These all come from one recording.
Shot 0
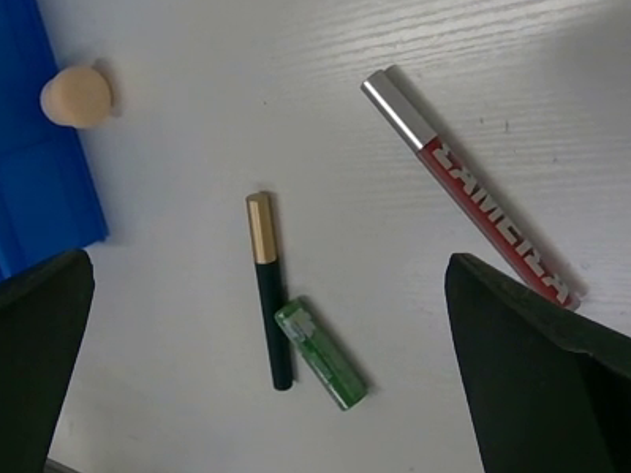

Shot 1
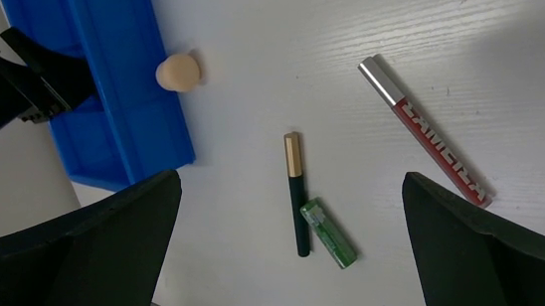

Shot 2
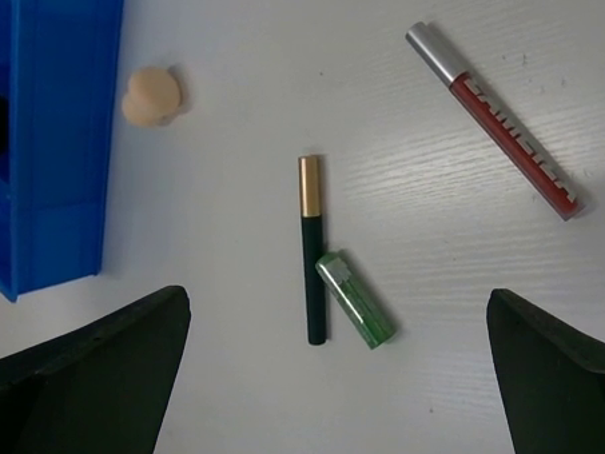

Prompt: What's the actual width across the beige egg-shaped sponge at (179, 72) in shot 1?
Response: I'd estimate 43 mm.

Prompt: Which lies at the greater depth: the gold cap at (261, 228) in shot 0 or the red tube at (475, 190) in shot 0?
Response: That would be the gold cap.

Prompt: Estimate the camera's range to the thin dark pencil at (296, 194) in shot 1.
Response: Around 370 mm.

